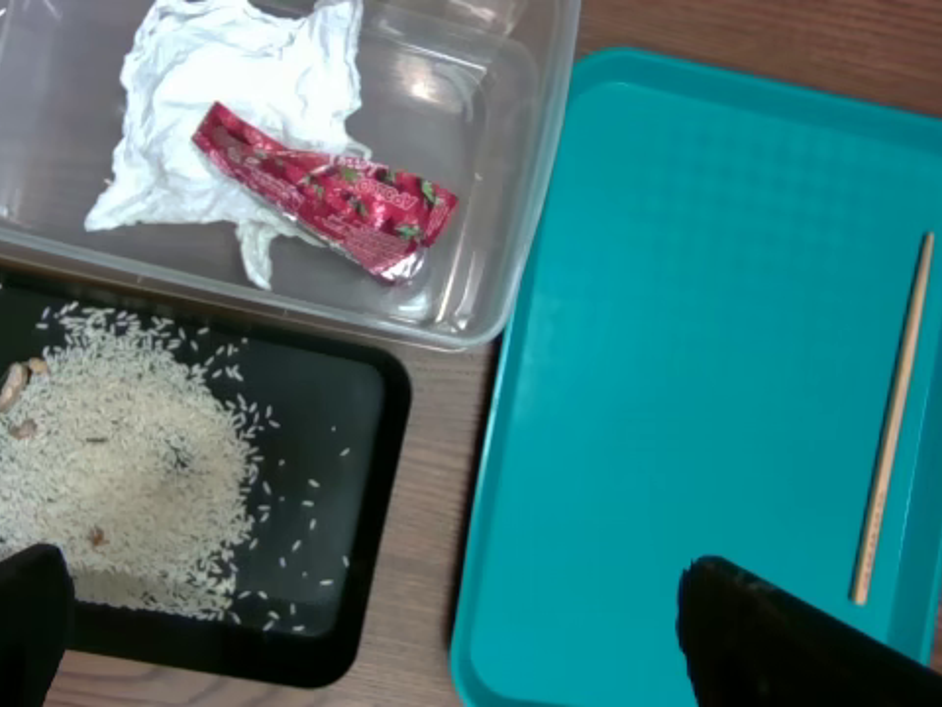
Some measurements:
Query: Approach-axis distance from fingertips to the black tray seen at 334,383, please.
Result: 10.2 inches
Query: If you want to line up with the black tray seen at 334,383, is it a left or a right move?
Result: Left
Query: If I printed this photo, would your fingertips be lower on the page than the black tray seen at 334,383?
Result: Yes
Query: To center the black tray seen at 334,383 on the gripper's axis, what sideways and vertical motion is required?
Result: Left 1.0 inches, down 4.2 inches
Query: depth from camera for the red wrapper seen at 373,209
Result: 13.3 inches
